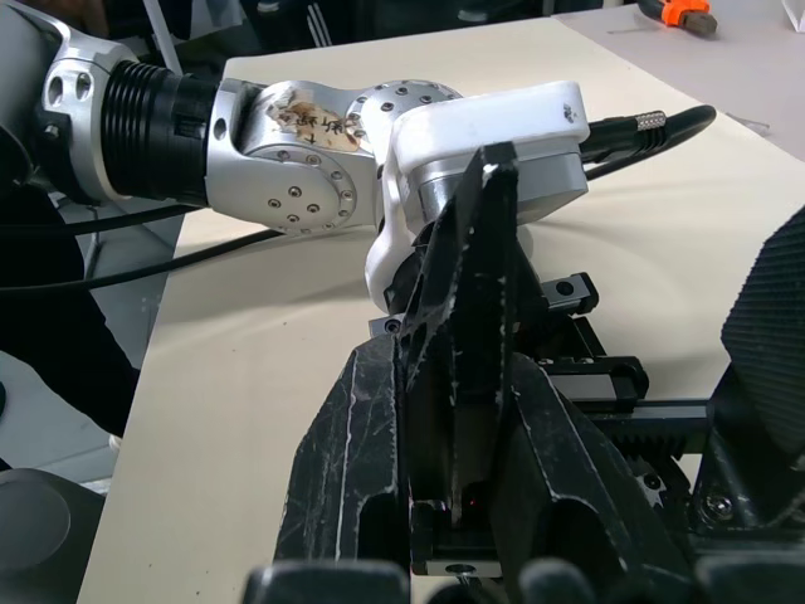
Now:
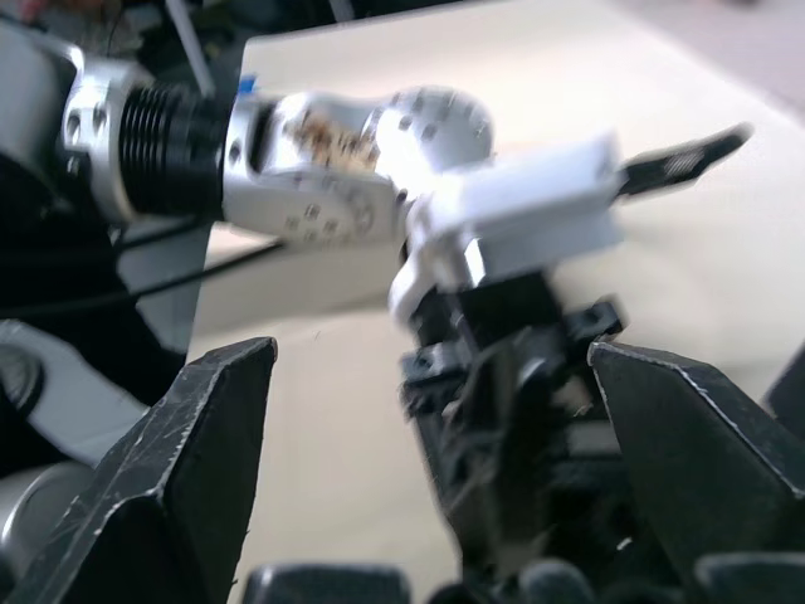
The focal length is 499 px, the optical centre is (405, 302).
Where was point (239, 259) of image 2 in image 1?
[211, 252]
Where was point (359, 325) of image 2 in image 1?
[330, 315]
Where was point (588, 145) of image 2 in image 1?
[556, 89]
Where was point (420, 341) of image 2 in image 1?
[391, 311]
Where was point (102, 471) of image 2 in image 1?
on the gripper
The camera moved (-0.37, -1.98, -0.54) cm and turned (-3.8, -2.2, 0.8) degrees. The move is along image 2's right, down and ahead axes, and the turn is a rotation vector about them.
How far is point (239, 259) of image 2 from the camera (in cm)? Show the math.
Match in image 1: (211, 252)
Lens distortion: small
Without the rotation = (211, 252) rotated by (3.8, 2.2, -0.8) degrees = (230, 222)
Disparity in y = 222 - 259 = -37 px
Pixels from centre = 222 - 302 = -80 px
Depth = (focal length * move down - pixels from centre * move ahead) / disparity = (499 * (-1.98) - (-80) * (-0.54)) / (-37) = (-988.02 - 43.2) / (-37) = -1031.22 / (-37) = 27.9 cm
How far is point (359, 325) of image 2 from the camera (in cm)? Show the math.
Match in image 1: (330, 315)
Lens distortion: small
Without the rotation = (330, 315) rotated by (3.8, 2.2, -0.8) degrees = (349, 283)
Disparity in y = 283 - 325 = -42 px
Pixels from centre = 283 - 302 = -19 px
Depth = (focal length * move down - pixels from centre * move ahead) / disparity = (499 * (-1.98) - (-19) * (-0.54)) / (-42) = (-988.02 - 10.26) / (-42) = -998.28 / (-42) = 23.8 cm
